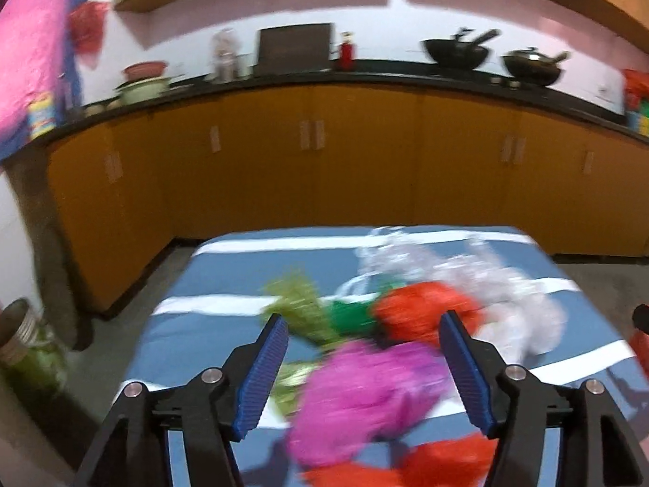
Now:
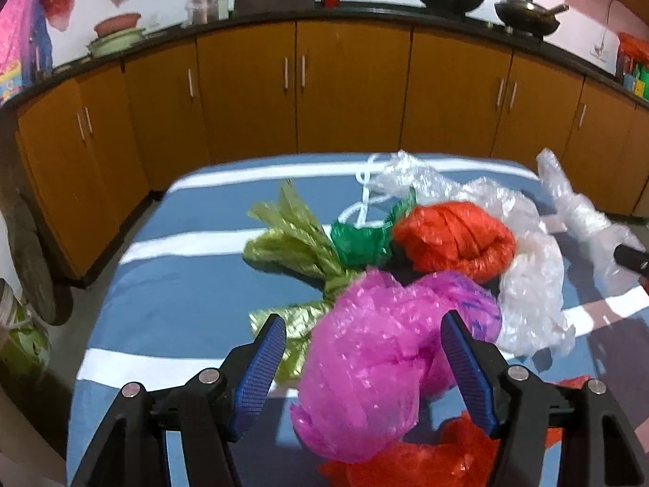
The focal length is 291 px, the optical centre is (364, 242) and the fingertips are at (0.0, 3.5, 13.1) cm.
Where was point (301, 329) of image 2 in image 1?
[299, 379]
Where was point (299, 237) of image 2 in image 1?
[303, 308]
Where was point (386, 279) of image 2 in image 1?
[368, 344]
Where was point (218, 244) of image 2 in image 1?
[238, 306]
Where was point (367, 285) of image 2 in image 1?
[353, 349]
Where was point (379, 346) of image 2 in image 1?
[358, 393]
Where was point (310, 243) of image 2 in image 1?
[311, 313]
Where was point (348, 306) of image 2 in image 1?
[337, 363]
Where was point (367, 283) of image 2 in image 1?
[353, 347]
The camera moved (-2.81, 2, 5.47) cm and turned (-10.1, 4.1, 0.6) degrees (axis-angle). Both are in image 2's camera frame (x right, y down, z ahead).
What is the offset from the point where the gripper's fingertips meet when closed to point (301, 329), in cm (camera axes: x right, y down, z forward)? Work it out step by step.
Match in image 1: (299, 379)
Lens distortion: too large to triangulate
Depth by eye ≈ 16.0 cm
Right of the camera ≈ -3.7 cm
Down from the camera ≈ 5.0 cm
From the fingertips = (right, down, depth) − fingertips = (-3.7, 5.0, 16.0) − (0.0, 3.5, 13.1) = (-3.7, 1.5, 2.9) cm
If I closed now, would that point be between the fingertips? no
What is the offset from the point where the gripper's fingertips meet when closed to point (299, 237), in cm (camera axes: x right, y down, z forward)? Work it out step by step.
Match in image 1: (303, 308)
Lens distortion: too large to triangulate
Depth by eye ≈ 19.6 cm
Right of the camera = (x − centre x) × depth ÷ focal length = (299 − 364) × 19.6 ÷ 291 = -4.4 cm
Down from the camera = (y − centre y) × depth ÷ focal length = (237 − 242) × 19.6 ÷ 291 = -0.3 cm
From the fingertips = (right, down, depth) − fingertips = (-4.4, -0.3, 19.6) − (0.0, 3.5, 13.1) = (-4.4, -3.8, 6.5) cm
If I closed now, would that point be between the fingertips? no
